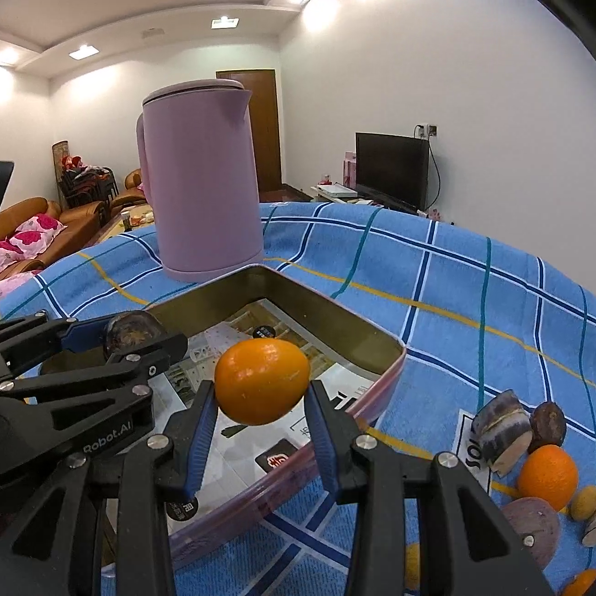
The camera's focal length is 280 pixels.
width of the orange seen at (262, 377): 3.7 centimetres
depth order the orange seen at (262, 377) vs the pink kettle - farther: the pink kettle
